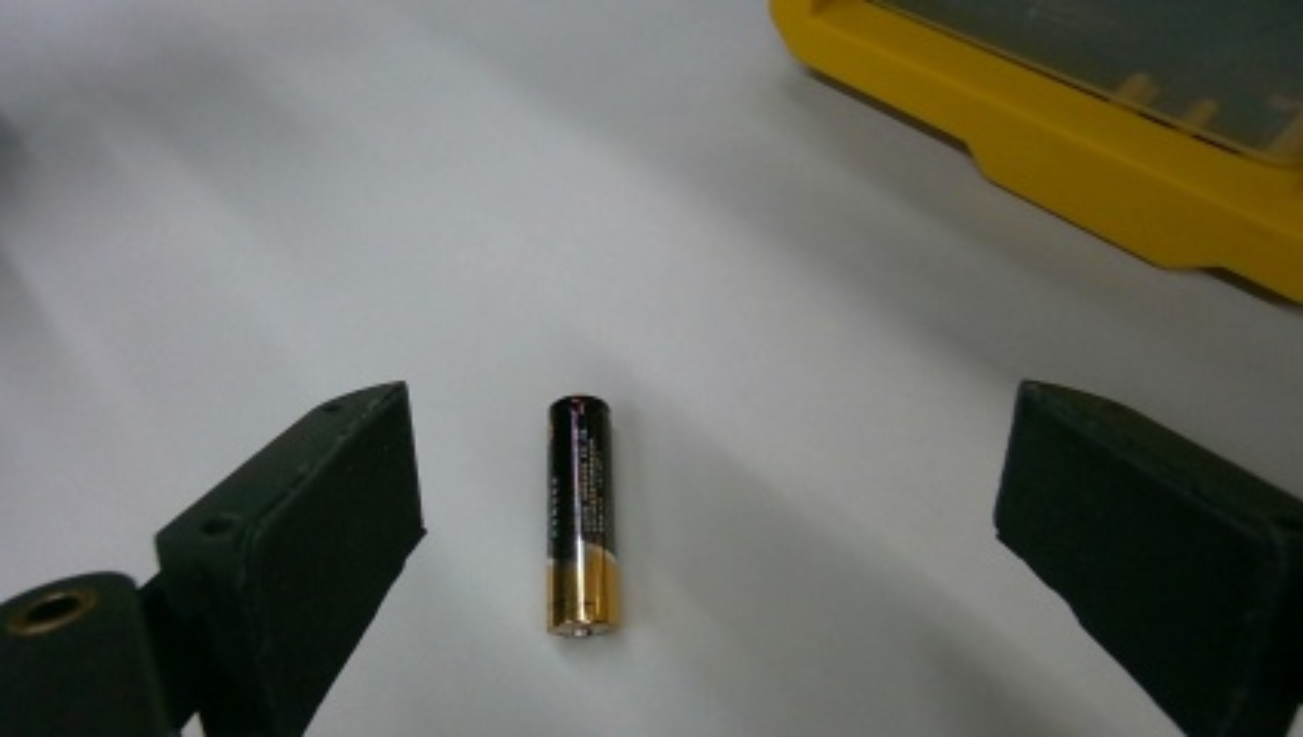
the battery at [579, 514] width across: 0.5 in
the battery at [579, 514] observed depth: 5.3 in
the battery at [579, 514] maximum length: 1.9 in
